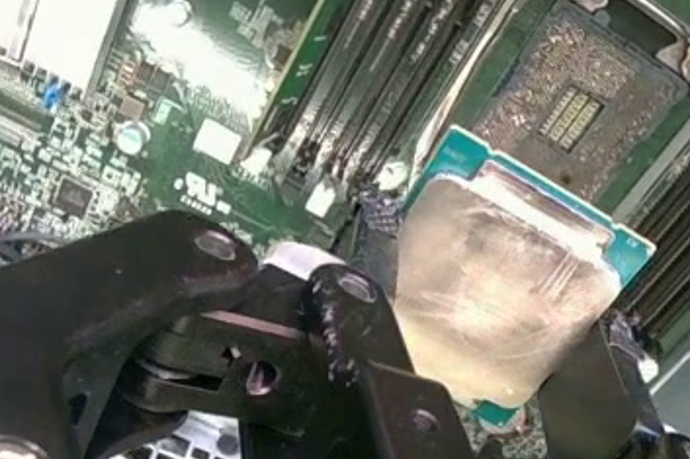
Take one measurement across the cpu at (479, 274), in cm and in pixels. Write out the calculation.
Actual size ≈ 4.1 cm
Edge pixels: (400, 226), (578, 335)
Size in pixels = sqrt((578 - 400)^2 + (335 - 226)^2) = 209 px
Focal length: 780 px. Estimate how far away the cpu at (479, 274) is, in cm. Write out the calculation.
Depth = focal length * actual size / size in pixels = 780 * 4.1 / 209 = 15.3 cm
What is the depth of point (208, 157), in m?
0.262
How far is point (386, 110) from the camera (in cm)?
24.9
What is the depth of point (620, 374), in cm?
13.7
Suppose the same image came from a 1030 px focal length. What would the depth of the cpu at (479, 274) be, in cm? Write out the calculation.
Depth = focal length * actual size / size in pixels = 1030 * 4.1 / 209 = 20.2 cm
